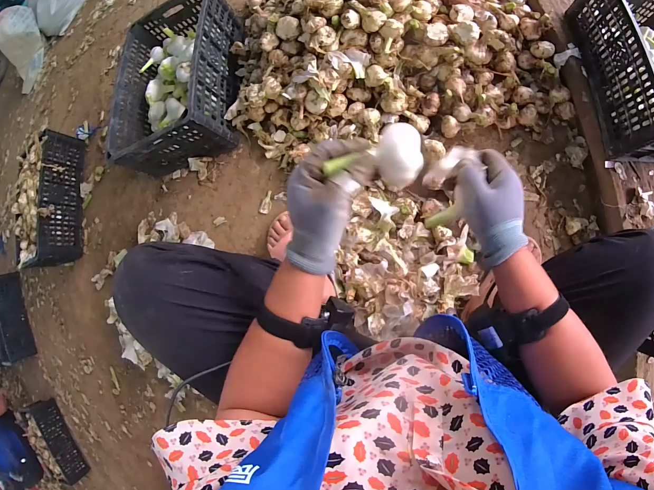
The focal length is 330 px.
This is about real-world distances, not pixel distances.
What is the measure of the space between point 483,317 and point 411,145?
0.204m

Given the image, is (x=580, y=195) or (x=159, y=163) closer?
(x=580, y=195)

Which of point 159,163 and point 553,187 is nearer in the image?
point 553,187

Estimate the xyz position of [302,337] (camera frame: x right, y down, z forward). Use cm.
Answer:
(-2.9, 9.8, 34.1)

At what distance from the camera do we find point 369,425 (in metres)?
0.196

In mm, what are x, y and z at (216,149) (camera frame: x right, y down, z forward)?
(-302, -245, 802)

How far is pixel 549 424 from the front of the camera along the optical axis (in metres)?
0.162

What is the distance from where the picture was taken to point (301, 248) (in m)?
0.319

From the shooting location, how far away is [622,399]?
18.2 centimetres

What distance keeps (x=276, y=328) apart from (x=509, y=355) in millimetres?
268

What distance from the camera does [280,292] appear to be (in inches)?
13.32

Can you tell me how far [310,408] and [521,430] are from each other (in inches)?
6.01

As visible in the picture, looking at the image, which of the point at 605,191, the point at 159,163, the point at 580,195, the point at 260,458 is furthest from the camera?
the point at 159,163

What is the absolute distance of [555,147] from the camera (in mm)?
642

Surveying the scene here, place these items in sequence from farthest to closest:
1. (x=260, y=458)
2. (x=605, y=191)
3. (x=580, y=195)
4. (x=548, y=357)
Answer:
(x=580, y=195) > (x=605, y=191) > (x=548, y=357) > (x=260, y=458)

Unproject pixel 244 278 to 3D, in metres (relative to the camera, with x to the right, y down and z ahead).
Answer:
(-0.118, 0.046, 0.449)

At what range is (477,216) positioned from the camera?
0.980ft

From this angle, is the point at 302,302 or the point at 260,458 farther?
the point at 302,302

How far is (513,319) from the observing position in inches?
11.64

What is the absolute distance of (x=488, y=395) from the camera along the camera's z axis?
191 mm

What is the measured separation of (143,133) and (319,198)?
31.05 inches

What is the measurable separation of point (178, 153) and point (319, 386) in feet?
2.477

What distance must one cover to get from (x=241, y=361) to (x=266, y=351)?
3.4 cm
